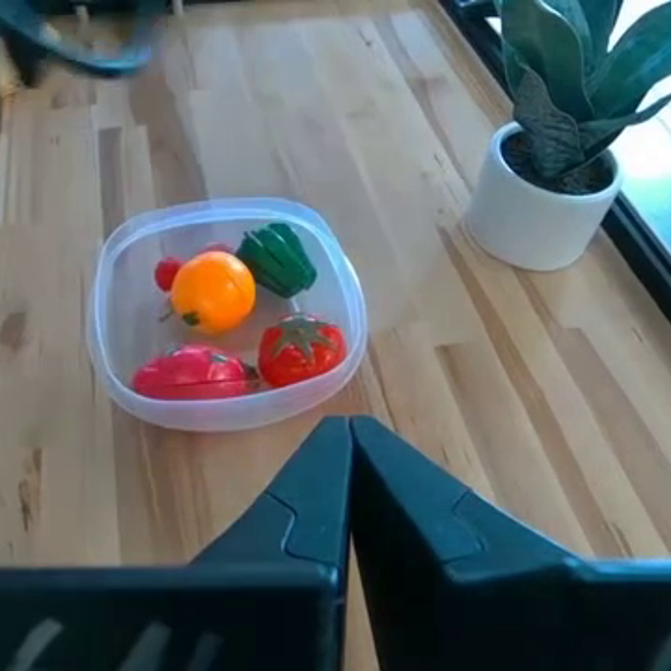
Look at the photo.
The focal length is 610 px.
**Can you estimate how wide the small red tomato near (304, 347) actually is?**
0.058 m

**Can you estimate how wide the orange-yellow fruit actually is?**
0.056 m

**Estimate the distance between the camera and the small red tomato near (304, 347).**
0.380 m

